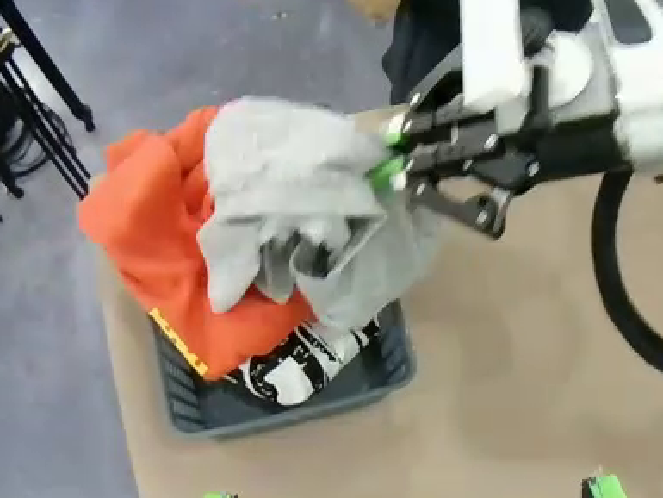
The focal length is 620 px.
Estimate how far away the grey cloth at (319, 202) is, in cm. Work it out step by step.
Physical size ≈ 12.5 cm
Edges: (306, 297), (332, 113)
Size in the image = √((332 - 306)² + (297 - 113)²) = 186 px
Depth = focal length × physical size / size in the image = 620 × 12.5 / 186 = 41.7 cm
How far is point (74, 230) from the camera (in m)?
1.572
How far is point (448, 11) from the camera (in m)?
0.917
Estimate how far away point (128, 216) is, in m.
0.489
